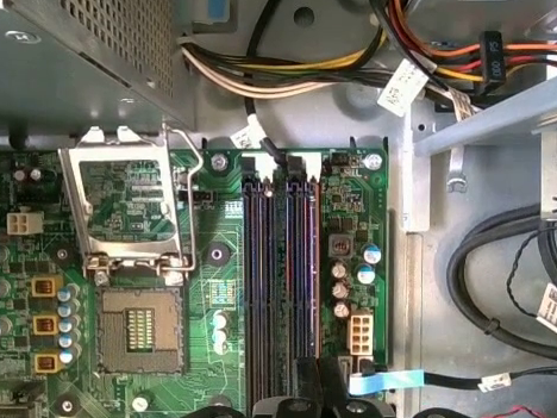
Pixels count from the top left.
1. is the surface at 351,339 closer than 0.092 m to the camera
no
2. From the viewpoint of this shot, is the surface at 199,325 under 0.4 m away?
yes
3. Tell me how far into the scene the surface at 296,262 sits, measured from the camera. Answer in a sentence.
From the viewpoint of this photo, the surface at 296,262 is 0.218 m away.
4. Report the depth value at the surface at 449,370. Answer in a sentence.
In camera coordinates, the surface at 449,370 has a depth of 0.238 m.
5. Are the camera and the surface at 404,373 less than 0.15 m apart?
no
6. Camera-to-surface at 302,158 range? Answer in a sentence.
The distance from the camera to the surface at 302,158 comes out to 0.207 m.
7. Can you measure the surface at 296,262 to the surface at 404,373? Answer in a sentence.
The real-world distance between the surface at 296,262 and the surface at 404,373 is approximately 0.070 m.
